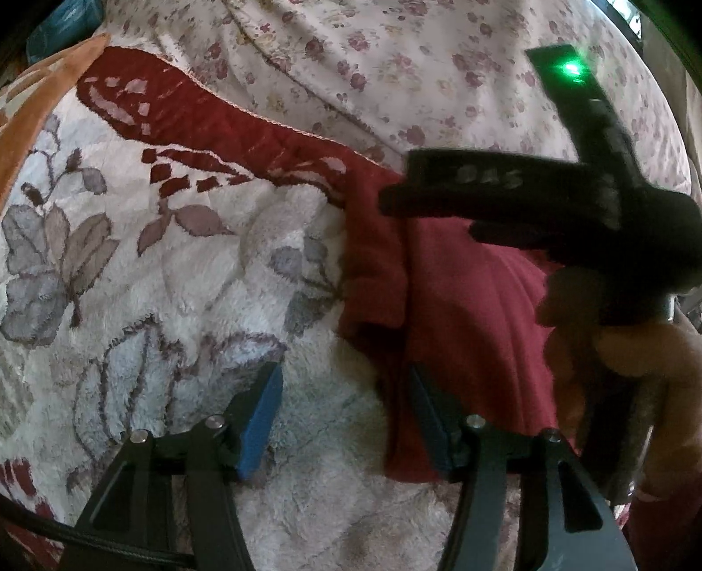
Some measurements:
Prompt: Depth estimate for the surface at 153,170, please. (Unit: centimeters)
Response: 19 centimeters

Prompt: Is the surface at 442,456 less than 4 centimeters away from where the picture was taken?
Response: No

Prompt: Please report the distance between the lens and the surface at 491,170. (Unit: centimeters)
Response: 8 centimeters

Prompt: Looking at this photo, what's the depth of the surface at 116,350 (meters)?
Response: 0.11 meters

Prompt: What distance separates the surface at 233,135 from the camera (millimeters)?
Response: 250 millimeters

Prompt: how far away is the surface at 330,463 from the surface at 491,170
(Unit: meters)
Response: 0.14 meters

